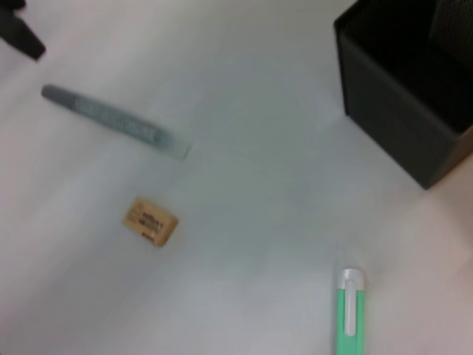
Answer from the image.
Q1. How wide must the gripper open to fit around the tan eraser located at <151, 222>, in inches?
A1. 0.9 inches

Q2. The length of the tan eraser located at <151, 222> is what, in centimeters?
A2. 3.3 centimeters

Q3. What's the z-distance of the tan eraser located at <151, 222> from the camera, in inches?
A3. 11.7 inches

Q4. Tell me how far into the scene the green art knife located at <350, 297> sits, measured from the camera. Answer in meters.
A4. 0.255 meters

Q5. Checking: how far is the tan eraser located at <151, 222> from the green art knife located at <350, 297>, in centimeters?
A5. 13.4 centimeters

